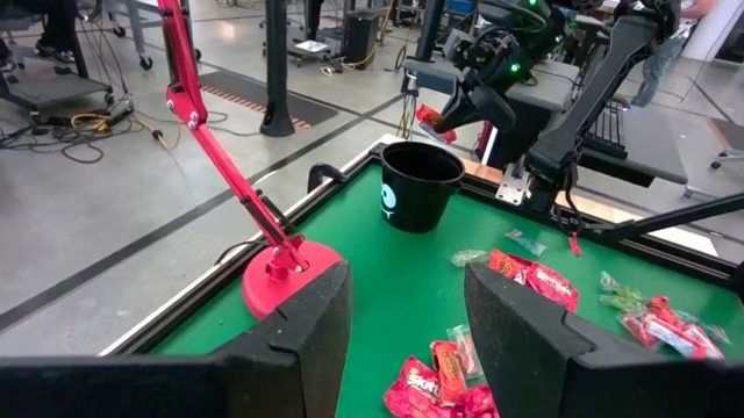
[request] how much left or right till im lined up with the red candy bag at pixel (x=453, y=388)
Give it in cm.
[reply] right by 7.6 cm
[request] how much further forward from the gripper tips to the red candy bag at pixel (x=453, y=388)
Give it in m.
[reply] 0.227 m
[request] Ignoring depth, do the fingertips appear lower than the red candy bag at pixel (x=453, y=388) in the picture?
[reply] no
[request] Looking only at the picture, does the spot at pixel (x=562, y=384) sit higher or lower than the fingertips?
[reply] lower
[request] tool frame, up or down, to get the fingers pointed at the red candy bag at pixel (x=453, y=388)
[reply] down
